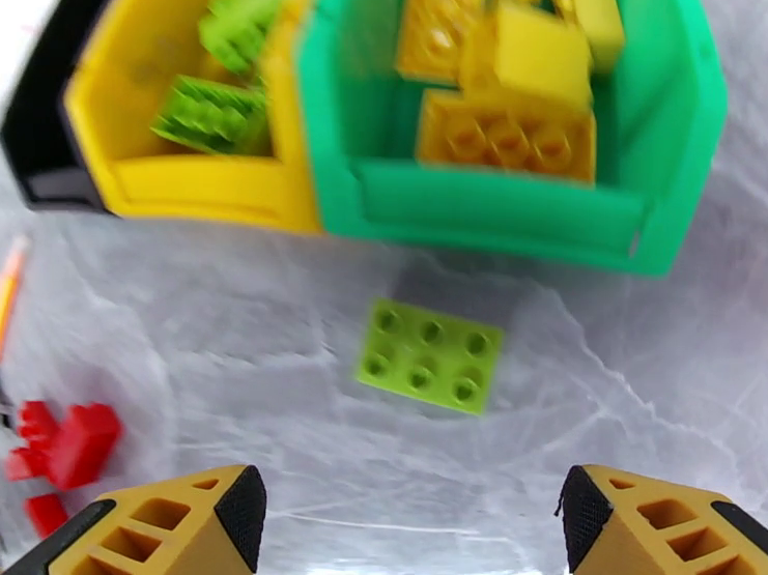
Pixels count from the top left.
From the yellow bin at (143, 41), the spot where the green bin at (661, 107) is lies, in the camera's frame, 0.211 metres right, 0.060 metres down and 0.044 metres back.
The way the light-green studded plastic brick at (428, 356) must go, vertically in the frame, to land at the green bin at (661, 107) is up.
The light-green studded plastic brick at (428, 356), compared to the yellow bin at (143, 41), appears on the right side in the image.
